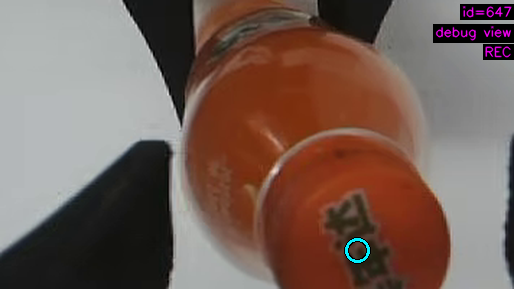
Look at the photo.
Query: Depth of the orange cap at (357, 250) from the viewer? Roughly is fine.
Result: 109 mm
